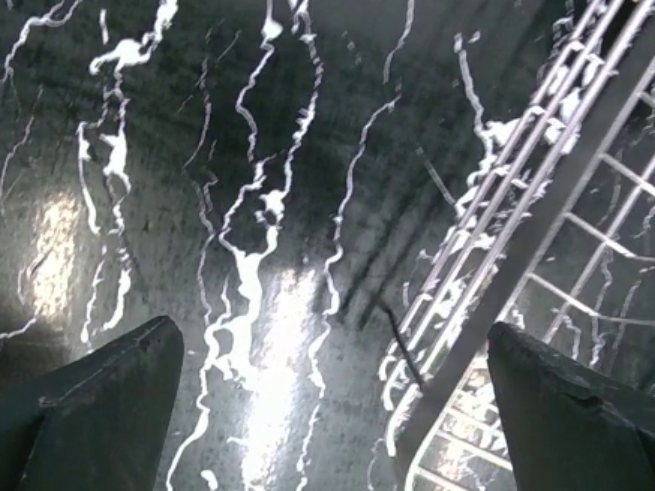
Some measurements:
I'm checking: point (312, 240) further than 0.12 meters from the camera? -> Yes
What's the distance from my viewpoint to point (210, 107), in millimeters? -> That's 238 millimeters.
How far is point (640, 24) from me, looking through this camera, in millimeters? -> Point (640, 24) sits about 265 millimeters away.
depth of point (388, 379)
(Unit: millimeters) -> About 276 millimeters.
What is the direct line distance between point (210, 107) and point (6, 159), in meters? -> Straight line: 0.080 meters.
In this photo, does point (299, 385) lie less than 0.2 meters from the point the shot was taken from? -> No
